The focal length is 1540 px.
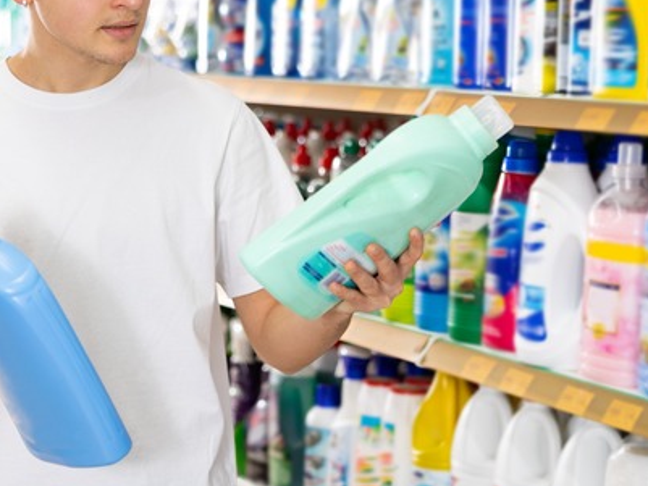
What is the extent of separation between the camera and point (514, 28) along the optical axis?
7.73 ft

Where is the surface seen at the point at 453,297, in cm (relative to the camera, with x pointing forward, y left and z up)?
(249, -21, -9)

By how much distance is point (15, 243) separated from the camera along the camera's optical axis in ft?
5.92

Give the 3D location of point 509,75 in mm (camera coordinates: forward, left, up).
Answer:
(2371, -283, 256)

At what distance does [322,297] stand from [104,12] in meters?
0.41

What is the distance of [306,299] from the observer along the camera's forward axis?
1745mm

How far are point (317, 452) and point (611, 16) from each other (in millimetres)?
1110

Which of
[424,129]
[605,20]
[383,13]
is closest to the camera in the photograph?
[424,129]

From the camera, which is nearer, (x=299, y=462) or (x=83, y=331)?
(x=83, y=331)

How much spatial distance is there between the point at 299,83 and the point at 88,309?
0.99 metres

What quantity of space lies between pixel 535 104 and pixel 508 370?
15.7 inches

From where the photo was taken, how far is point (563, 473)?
2343mm

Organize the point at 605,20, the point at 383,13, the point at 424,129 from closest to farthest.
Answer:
the point at 424,129
the point at 605,20
the point at 383,13

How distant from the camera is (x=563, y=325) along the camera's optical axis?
229 centimetres

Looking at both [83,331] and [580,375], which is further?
[580,375]

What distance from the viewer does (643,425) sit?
204cm

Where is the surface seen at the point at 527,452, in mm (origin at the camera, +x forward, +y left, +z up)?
(2424, -315, -326)

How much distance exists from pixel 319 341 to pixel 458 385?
2.80ft

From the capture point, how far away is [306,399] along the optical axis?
3.05m

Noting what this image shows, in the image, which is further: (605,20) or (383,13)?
(383,13)

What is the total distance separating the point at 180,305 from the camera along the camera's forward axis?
1.83 m

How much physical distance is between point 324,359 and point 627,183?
3.70ft

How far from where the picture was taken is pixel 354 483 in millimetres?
2760
